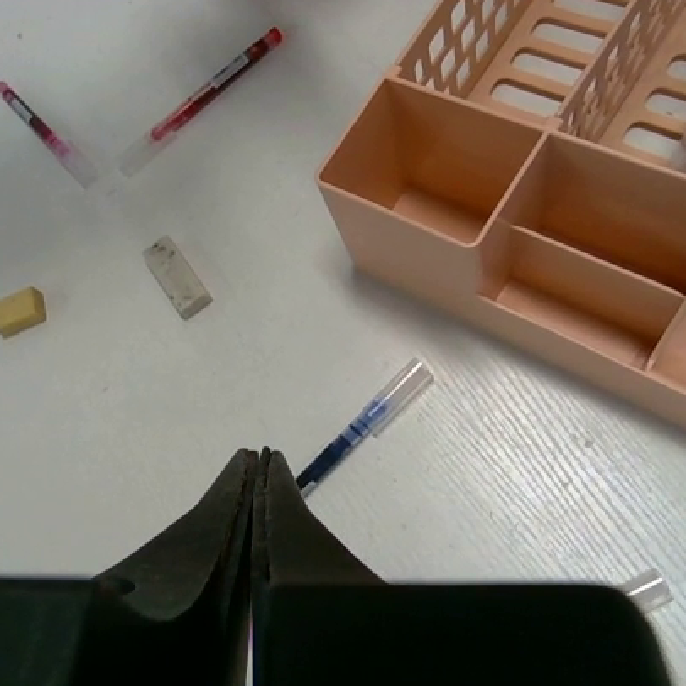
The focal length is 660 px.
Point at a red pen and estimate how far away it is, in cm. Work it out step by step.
Pixel: (228, 75)
Edges: (122, 169), (278, 29)
Size in pixels = sqrt((278 - 122)^2 + (169 - 29)^2) = 210 px
Actual size: about 14.3 cm
Distance from the camera = focal length * actual size / size in pixels = 660 * 14.3 / 210 = 44.9 cm
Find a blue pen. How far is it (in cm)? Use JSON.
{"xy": [406, 387], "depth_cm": 35.1}
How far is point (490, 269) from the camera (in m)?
0.305
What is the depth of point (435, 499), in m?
0.331
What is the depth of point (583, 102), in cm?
29.7
